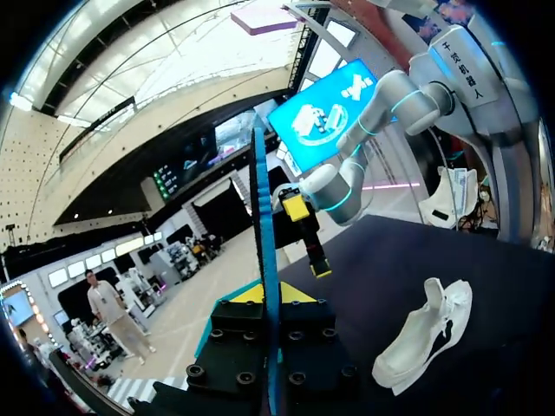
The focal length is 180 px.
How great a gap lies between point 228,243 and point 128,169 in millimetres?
5050

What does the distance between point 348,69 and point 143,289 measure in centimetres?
719.6

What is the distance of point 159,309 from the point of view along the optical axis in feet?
13.826

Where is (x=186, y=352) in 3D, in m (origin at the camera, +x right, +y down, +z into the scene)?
(-1.276, 2.008, 1.828)

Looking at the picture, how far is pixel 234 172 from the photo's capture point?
22.329ft

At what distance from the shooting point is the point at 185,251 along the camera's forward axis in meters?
6.412

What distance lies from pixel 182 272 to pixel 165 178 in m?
3.686

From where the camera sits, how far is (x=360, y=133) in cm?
54.7

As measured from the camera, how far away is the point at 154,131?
14.345ft

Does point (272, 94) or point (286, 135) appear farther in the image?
point (272, 94)

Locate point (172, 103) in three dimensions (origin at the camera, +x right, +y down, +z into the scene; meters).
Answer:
(-3.034, -3.192, 4.042)

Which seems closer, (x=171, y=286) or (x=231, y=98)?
(x=231, y=98)

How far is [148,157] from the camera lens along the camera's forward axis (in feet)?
17.219

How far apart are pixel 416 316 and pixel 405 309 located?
0.518 ft

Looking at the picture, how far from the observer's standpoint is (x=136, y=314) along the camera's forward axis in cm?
319.6

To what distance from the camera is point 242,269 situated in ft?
13.672

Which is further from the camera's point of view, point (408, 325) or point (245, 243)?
point (245, 243)

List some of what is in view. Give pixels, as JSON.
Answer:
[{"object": "insole", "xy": [264, 259]}]
